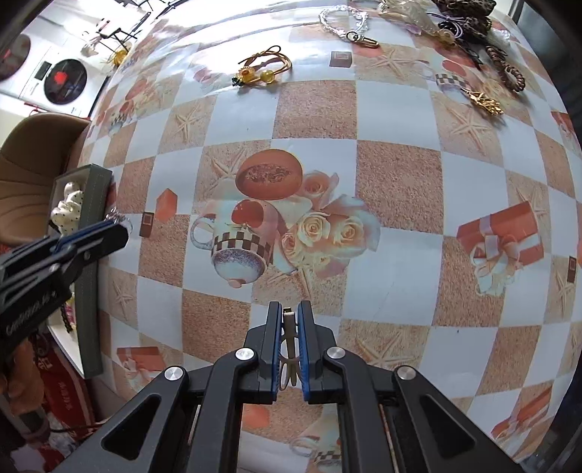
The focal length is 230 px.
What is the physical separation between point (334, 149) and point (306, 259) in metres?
0.08

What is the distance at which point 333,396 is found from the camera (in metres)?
0.06

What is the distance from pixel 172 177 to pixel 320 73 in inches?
6.46

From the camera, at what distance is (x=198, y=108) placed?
0.19m

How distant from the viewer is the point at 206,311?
169mm

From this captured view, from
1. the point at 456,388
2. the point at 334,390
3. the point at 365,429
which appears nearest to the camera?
the point at 365,429

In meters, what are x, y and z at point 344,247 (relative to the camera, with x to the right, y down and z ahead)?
(0.035, 0.007, 0.149)

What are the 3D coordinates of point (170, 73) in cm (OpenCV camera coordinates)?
(-15.8, -22.2, 21.9)

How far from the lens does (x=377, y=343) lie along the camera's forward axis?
136 millimetres

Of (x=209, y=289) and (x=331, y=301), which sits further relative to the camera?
(x=209, y=289)

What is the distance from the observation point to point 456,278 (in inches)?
4.99

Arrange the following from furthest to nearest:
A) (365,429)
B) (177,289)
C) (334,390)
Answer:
(177,289), (334,390), (365,429)

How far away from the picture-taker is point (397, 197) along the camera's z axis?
0.14m

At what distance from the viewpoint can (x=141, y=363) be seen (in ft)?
0.61

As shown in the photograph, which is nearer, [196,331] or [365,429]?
[365,429]

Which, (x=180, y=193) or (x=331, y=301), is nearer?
(x=331, y=301)

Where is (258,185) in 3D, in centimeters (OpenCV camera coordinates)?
(-2.4, -3.8, 16.8)

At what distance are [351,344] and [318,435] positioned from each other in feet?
0.29

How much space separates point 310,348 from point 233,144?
0.17m

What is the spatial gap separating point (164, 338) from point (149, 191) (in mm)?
146

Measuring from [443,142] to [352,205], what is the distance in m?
0.09

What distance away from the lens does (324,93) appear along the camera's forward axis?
16.2cm

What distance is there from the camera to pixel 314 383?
0.06 metres
